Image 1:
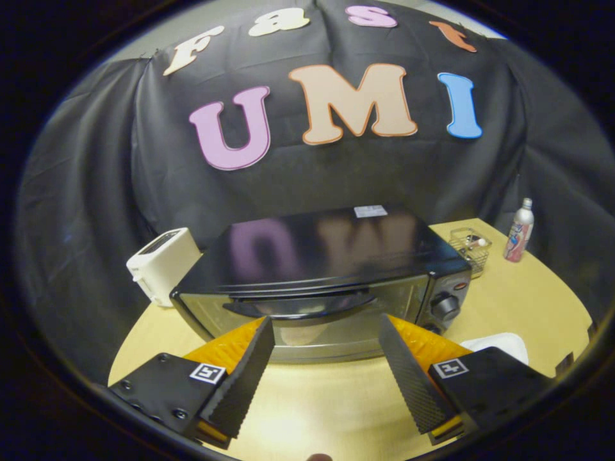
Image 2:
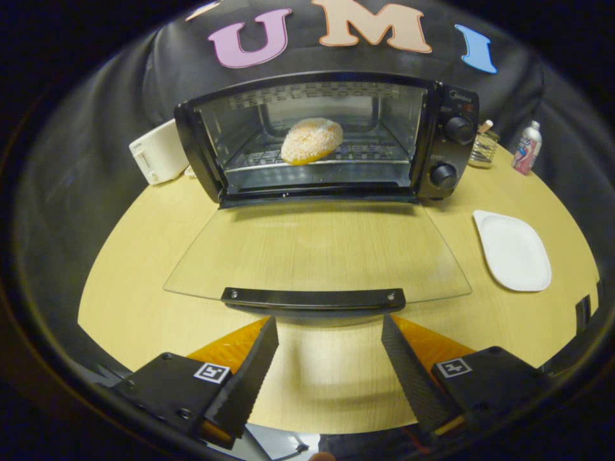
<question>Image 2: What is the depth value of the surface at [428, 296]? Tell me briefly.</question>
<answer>About 6.7 inches.</answer>
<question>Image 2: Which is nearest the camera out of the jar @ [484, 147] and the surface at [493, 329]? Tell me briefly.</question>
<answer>The surface at [493, 329] is closer.</answer>
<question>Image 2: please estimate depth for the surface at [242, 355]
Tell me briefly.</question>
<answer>Depth: 3.5 inches.</answer>
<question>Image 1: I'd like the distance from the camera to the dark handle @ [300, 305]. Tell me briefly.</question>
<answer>Roughly 6.6 inches.</answer>
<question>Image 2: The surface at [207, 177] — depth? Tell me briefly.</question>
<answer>9.7 inches.</answer>
